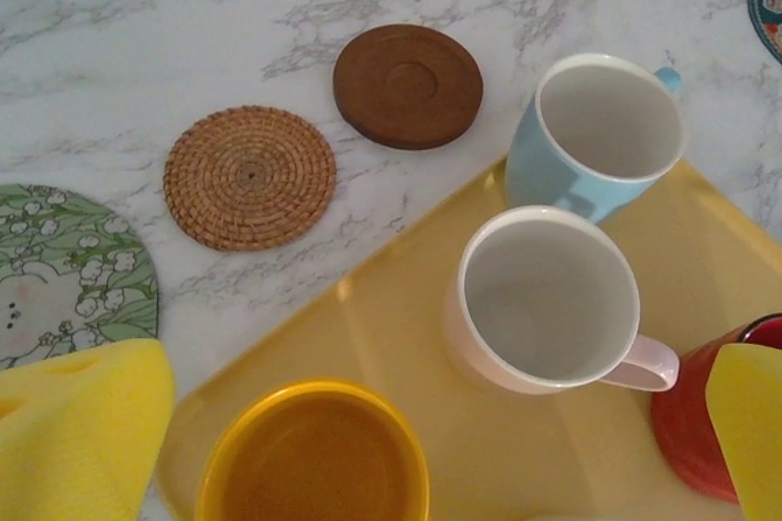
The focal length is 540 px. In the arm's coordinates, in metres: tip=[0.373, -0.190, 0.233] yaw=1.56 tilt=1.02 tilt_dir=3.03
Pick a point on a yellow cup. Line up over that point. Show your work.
Yellow cup: at (320, 458)
Where the gripper would land: (390, 436)
Gap right in the picture ~ -0.030 m
Gap up in the picture ~ -0.005 m
Picture right, in the arm's axes = (cos(yaw), sin(yaw)) = (cos(1.56), sin(1.56)) = (0.011, 1.000)
Picture up, in the arm's axes = (-sin(yaw), cos(yaw)) = (-1.000, 0.011)
Move = gap right * picture right + gap up * picture up = -0.030 * (0.011, 1.000) + (-0.005) * (-1.000, 0.011) = (0.005, -0.030) m
New position = tip + move = (0.373, -0.190) + (0.005, -0.030) = (0.378, -0.220) m
Length of the move = sqrt(0.005**2 + (-0.030)**2) = 0.030 m
Lined up before moving (within 0.02 m)? 0.030 >= 0.02, so no
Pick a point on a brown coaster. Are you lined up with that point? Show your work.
Brown coaster: at (250, 173)
Where the gripper would land: (390, 436)
Gap right in the picture ~ -0.094 m
Gap up in the picture ~ 0.161 m
Picture right, in the arm's axes = (cos(yaw), sin(yaw)) = (cos(1.56), sin(1.56)) = (0.011, 1.000)
Picture up, in the arm's axes = (-sin(yaw), cos(yaw)) = (-1.000, 0.011)
Move = gap right * picture right + gap up * picture up = -0.094 * (0.011, 1.000) + 0.161 * (-1.000, 0.011) = (-0.162, -0.092) m
New position = tip + move = (0.373, -0.190) + (-0.162, -0.092) = (0.211, -0.282) m
Length of the move = sqrt((-0.162)**2 + (-0.092)**2) = 0.186 m
Lined up (within 0.02 m)? 0.186 >= 0.02, so no
